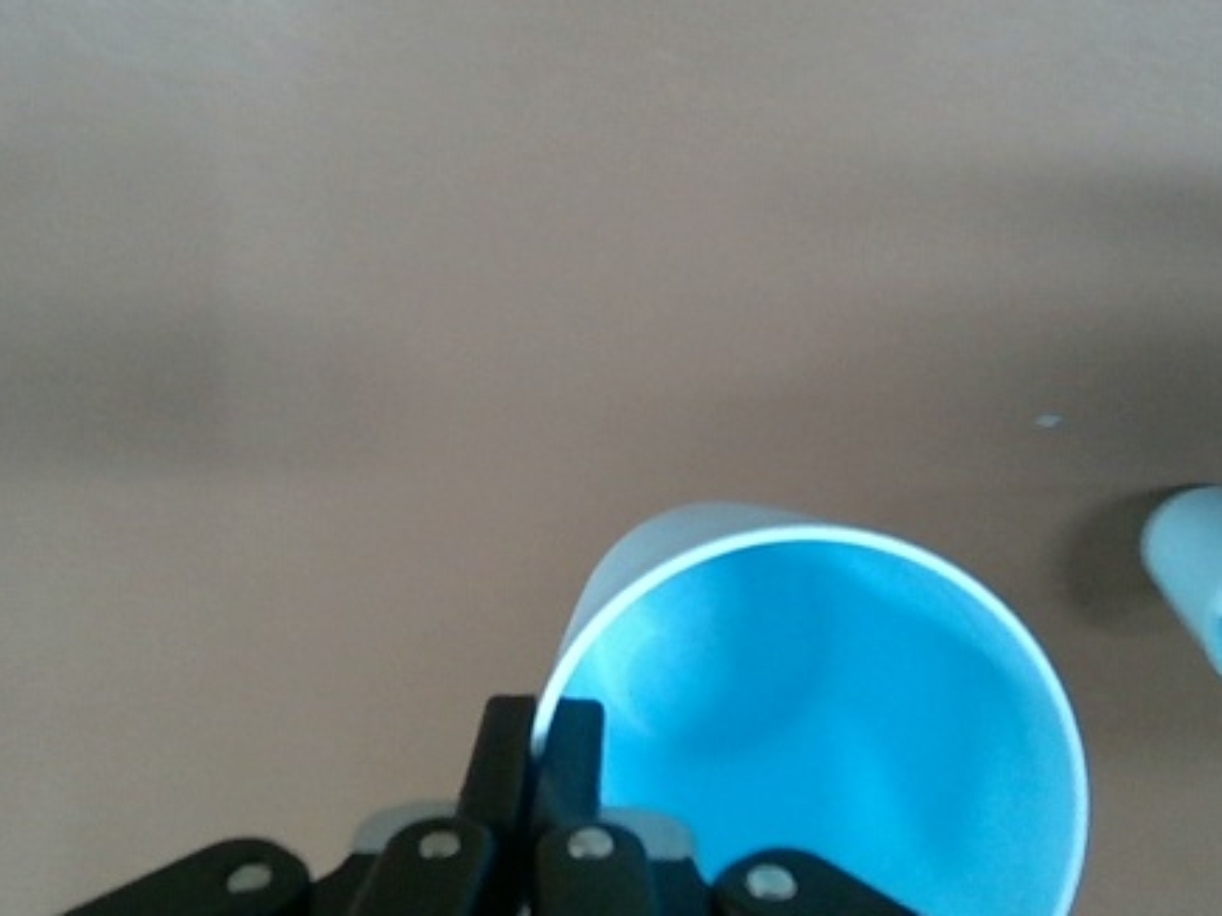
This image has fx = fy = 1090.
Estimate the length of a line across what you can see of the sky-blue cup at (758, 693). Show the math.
Physical span ≈ 7.2 cm
Endpoints: (565, 634), (1086, 794)
Span in the image = √((1086 - 565)² + (794 - 634)²) = 545 px
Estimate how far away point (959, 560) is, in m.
0.537
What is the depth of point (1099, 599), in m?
0.544
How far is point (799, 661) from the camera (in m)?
0.229
